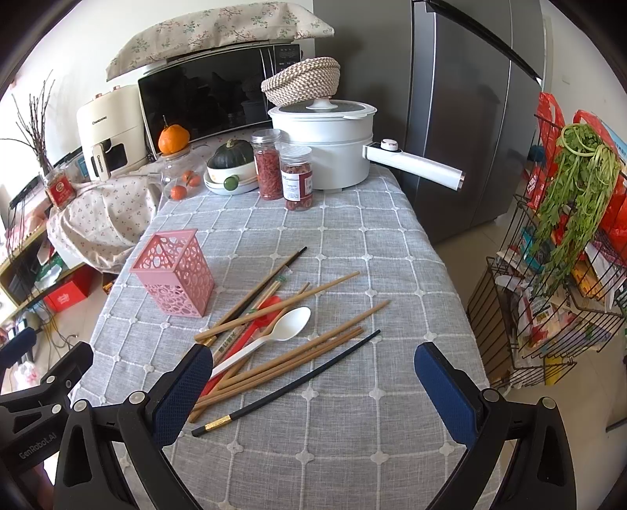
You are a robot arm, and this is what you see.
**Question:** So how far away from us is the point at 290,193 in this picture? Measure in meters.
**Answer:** 0.434

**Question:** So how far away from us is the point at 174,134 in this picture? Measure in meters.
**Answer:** 0.416

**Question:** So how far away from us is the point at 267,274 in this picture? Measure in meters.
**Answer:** 0.357

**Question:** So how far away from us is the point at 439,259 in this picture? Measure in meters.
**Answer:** 0.366

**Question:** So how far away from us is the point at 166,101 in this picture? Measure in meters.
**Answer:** 0.409

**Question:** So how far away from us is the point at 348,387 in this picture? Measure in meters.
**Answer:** 0.240

